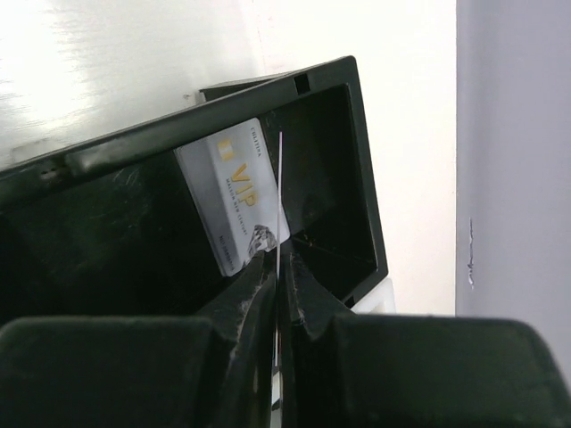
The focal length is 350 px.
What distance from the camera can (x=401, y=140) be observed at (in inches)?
12.34

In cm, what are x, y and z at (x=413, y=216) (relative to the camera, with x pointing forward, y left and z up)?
(35.1, -13.1, -0.5)

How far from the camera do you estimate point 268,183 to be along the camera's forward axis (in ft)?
0.729

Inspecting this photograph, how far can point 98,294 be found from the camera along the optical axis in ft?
0.569

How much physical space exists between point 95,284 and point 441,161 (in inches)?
13.08

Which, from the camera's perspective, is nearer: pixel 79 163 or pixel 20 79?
pixel 79 163

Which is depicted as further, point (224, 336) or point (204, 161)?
point (204, 161)

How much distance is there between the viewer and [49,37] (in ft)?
0.476

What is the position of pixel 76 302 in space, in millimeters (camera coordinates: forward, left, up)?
(168, 100, -44)

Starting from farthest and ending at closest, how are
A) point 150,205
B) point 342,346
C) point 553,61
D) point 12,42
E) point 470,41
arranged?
point 470,41 → point 553,61 → point 150,205 → point 12,42 → point 342,346

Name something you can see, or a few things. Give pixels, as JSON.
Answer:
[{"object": "credit card", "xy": [279, 179]}]

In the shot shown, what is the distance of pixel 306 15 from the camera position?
223 mm

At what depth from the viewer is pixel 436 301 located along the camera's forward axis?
422mm

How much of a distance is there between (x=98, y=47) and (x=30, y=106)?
0.128ft

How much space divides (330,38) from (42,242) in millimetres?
210

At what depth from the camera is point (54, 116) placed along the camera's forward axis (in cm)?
15.1

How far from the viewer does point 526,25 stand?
0.321 m

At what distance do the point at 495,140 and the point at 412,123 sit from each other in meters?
0.129
